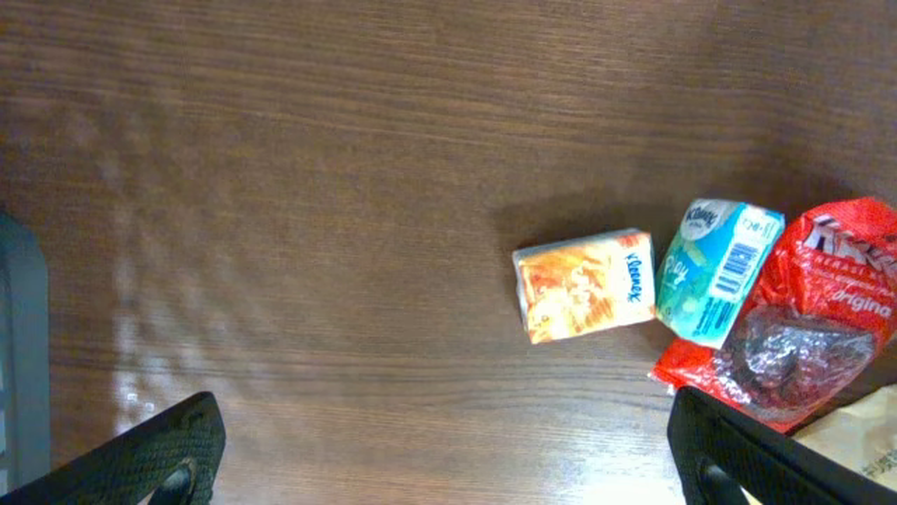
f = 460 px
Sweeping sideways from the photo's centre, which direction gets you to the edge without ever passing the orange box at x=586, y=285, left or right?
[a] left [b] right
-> a
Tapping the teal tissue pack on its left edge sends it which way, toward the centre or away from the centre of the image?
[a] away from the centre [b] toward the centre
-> a
